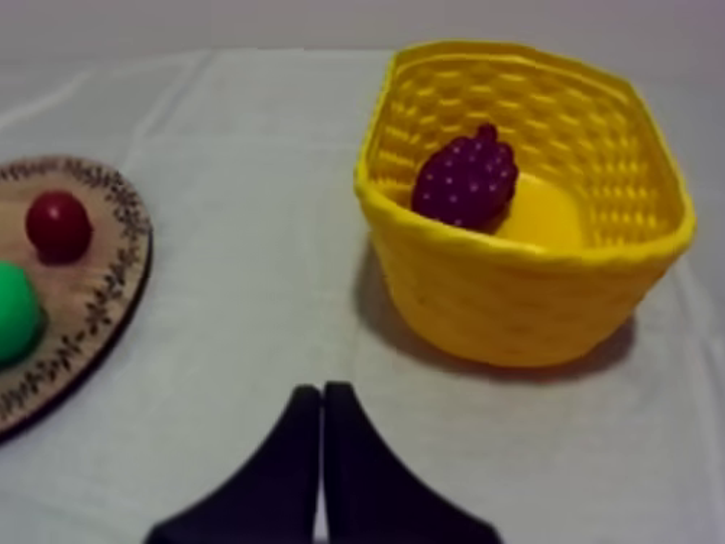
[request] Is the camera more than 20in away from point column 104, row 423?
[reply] No
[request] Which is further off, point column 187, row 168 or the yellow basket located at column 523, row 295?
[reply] Point column 187, row 168
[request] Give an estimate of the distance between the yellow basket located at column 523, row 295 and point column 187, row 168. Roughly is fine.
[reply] 30cm
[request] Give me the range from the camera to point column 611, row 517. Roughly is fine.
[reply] 24cm
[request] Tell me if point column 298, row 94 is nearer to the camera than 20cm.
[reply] No
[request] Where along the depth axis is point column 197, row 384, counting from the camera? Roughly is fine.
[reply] 30cm
